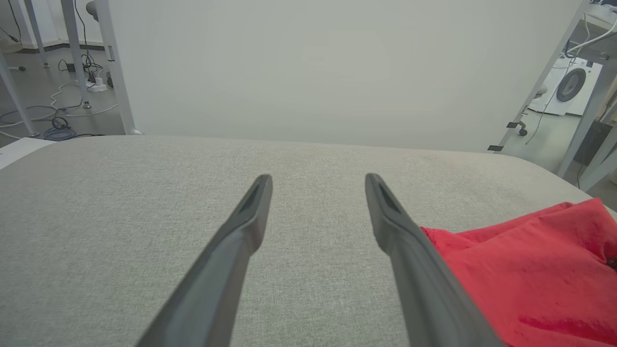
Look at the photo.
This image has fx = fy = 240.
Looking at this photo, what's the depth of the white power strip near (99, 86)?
The white power strip near (99, 86) appears at a camera distance of 147.3 cm.

